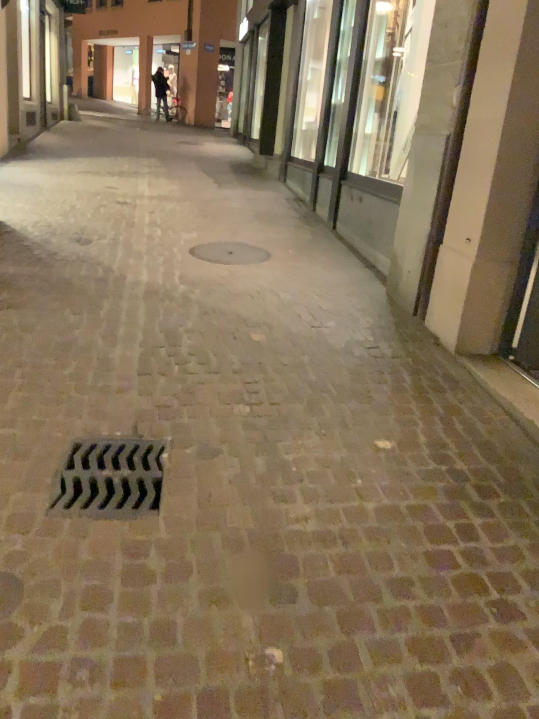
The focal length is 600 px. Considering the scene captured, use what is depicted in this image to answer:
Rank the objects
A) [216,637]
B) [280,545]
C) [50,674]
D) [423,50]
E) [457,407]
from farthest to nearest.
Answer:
[423,50] > [457,407] > [280,545] > [216,637] > [50,674]

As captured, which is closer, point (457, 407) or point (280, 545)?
point (280, 545)

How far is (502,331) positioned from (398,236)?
1.17 metres

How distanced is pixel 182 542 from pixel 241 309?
85.3 inches

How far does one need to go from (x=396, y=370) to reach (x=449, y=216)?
3.57 ft

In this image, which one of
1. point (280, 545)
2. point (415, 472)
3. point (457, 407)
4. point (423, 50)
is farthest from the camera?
point (423, 50)

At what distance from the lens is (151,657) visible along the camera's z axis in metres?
1.49

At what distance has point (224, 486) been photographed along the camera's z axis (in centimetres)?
218

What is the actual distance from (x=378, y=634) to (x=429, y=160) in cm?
312

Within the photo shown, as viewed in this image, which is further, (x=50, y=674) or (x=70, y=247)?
(x=70, y=247)

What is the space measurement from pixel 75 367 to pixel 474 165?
2.40m

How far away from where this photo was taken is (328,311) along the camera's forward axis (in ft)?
12.9

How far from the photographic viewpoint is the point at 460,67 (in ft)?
11.3

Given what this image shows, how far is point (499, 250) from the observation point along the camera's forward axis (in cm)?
326

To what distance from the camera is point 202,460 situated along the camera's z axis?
2.33m

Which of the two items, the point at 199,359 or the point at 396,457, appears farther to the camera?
the point at 199,359

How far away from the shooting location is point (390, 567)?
184 centimetres

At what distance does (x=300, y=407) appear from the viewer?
2758mm

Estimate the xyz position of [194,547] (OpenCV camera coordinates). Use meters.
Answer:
(-0.23, 0.61, 1.87)

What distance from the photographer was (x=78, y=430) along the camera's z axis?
246cm

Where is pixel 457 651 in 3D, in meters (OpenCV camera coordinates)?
(0.49, 0.78, 1.57)

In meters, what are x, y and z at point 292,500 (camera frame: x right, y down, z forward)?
(0.08, 0.52, 2.12)

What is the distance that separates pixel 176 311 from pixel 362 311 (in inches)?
48.0
